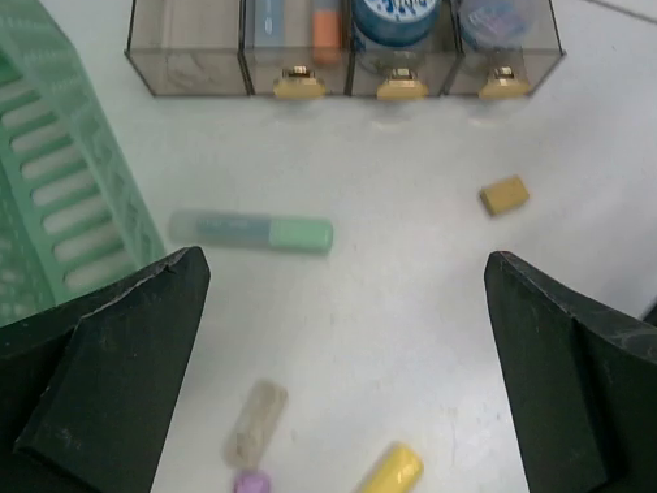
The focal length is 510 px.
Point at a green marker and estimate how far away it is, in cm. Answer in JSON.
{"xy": [253, 232], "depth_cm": 37.2}
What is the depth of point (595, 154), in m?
0.430
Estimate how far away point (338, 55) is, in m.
0.366
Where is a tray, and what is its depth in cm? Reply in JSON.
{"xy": [197, 83], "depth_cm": 39.3}
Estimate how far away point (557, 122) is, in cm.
43.5
